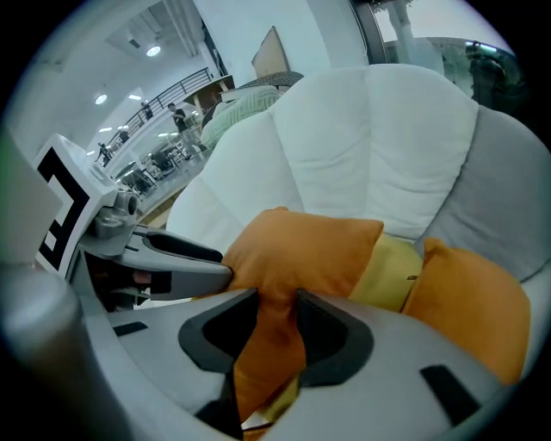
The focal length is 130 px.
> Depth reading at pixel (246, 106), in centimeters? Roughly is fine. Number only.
32
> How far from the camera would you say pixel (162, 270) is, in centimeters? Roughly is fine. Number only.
7
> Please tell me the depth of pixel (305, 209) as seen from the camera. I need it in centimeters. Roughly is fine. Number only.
30
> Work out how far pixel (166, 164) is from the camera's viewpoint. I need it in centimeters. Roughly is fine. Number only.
310
